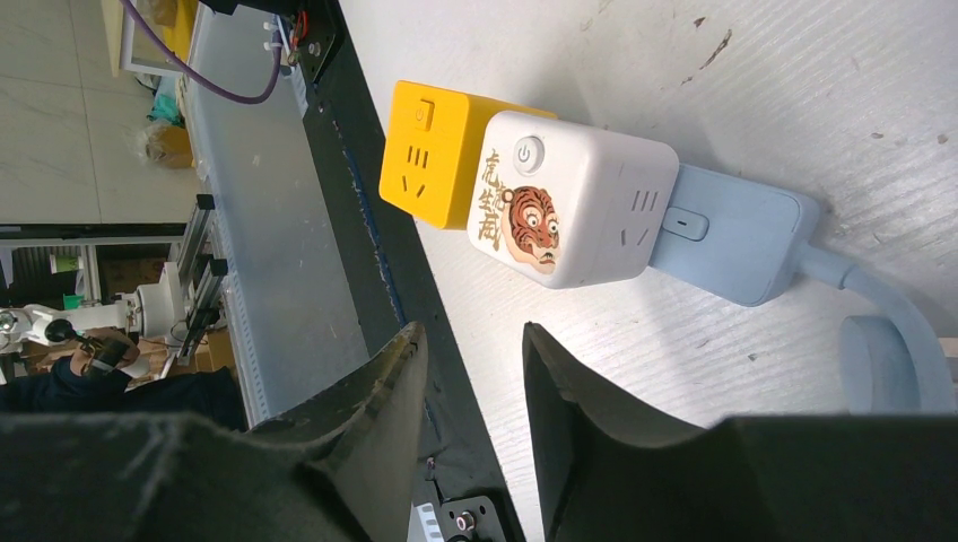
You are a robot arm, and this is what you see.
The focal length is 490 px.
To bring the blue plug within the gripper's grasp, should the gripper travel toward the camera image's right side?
yes
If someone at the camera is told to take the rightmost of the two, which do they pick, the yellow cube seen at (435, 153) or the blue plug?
the blue plug
